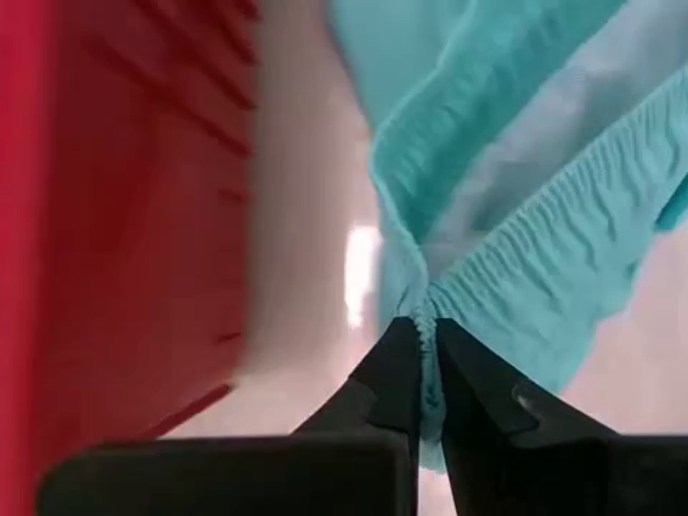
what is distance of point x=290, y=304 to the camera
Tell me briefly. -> Roughly 33.2 cm from the viewpoint.
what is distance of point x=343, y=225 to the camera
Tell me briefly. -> Roughly 33.3 cm from the viewpoint.
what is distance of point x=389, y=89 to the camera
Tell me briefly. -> Roughly 31.7 cm from the viewpoint.
